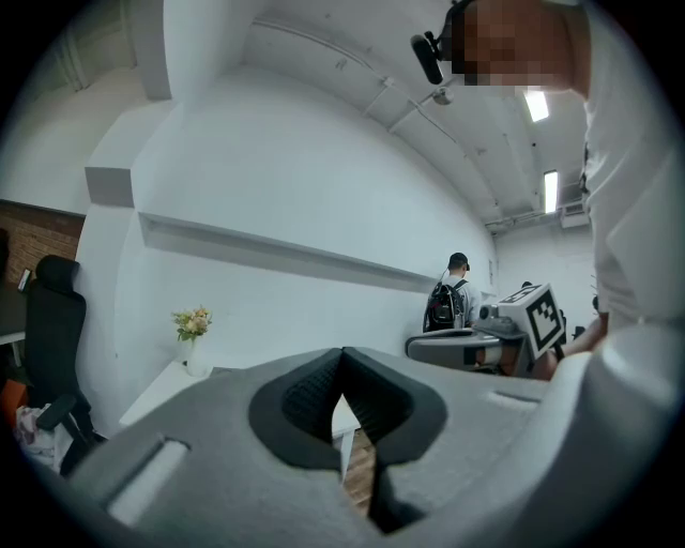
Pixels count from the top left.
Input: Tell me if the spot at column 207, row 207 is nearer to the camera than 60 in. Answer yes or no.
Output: yes
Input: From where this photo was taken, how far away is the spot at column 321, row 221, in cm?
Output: Estimated at 96.5 cm.
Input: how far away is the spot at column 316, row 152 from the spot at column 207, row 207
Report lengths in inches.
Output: I'd say 31.8 in.
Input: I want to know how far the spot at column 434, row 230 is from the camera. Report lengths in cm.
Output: That's 164.4 cm.
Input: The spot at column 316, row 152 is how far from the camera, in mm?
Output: Depth: 996 mm.
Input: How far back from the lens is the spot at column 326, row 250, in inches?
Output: The camera is 38.3 in from the spot at column 326, row 250.
